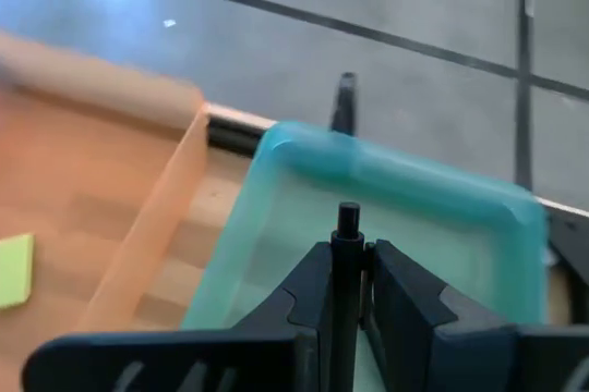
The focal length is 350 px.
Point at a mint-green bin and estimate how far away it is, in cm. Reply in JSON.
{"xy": [459, 218], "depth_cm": 28.1}
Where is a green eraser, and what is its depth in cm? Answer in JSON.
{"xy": [13, 249], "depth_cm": 23.5}
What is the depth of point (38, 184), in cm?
26.5
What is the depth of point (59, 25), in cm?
150.1
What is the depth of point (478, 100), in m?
1.58
